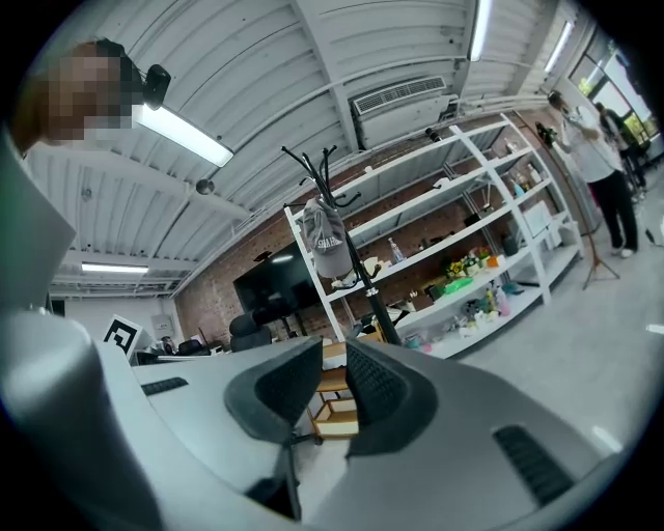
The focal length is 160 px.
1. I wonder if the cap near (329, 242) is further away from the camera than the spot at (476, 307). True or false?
False.
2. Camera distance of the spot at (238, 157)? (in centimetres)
I'd estimate 154.2 cm.
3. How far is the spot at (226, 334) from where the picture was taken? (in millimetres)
About 2583 mm from the camera.
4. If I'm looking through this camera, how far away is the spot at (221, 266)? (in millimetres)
Roughly 2714 mm.
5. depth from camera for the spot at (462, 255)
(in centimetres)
Maybe 154.2 cm.
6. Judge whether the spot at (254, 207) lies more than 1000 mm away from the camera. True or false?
True.
